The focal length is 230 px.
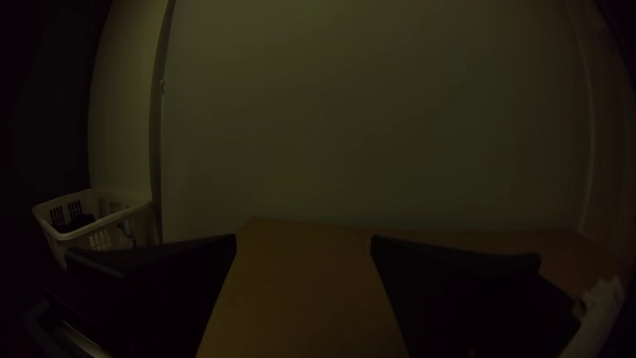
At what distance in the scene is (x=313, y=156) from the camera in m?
0.582

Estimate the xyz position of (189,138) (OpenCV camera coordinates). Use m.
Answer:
(-0.351, -0.134, 0.634)

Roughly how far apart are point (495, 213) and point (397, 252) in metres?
0.709

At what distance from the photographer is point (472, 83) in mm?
475

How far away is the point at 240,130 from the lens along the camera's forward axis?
0.602m

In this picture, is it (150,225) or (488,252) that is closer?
(488,252)

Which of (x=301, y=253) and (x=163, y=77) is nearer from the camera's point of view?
(x=301, y=253)

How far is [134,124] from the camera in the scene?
65.7 centimetres

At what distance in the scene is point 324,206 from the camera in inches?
23.51

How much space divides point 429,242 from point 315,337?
0.370 m

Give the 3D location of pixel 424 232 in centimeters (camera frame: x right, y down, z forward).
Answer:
(30.7, 12.9, 51.6)

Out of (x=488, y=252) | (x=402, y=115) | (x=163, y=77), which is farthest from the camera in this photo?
(x=163, y=77)

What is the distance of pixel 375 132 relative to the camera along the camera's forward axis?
1.798ft

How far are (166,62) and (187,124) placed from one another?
0.871 ft

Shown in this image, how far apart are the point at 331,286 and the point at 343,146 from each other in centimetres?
35.6

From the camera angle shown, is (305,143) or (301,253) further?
(305,143)

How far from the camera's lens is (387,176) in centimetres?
56.1

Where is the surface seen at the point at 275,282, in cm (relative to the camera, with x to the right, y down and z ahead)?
(-4.2, 15.1, 32.1)

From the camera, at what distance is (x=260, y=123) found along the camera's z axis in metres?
0.590

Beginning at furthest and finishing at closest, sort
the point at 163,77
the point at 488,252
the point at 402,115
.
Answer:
the point at 163,77, the point at 402,115, the point at 488,252

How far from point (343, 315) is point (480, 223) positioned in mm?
559

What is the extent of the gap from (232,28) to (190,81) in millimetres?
210

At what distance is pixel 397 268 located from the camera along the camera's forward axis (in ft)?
0.262
